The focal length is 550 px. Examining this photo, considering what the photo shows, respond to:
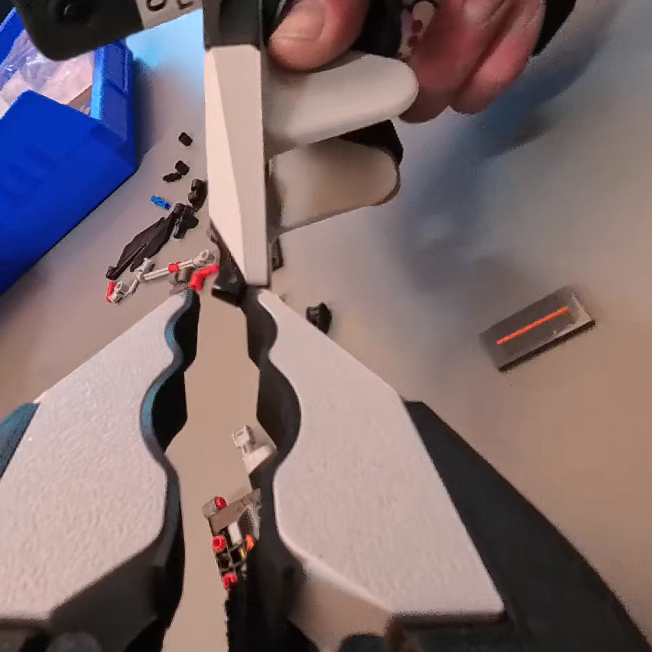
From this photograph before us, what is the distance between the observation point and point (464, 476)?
0.085 meters

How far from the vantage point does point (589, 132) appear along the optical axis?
23.0 centimetres

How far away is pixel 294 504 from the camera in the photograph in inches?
2.97

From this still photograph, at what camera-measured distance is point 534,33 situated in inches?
7.79

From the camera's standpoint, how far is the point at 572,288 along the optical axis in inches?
8.13

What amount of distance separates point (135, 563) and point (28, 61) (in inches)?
22.81

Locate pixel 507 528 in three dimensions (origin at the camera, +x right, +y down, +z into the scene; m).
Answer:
(0.023, 0.027, 0.077)

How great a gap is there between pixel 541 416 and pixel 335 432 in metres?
0.123

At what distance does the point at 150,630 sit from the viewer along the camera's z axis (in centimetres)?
23.0

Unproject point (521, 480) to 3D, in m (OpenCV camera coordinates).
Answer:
(0.060, 0.050, 0.187)

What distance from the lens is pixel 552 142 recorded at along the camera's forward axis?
0.236 meters

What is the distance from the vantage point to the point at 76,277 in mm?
420

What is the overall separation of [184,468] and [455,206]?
17.4 centimetres

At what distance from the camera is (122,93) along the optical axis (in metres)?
0.433

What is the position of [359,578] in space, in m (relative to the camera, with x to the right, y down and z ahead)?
(0.004, 0.031, 0.067)
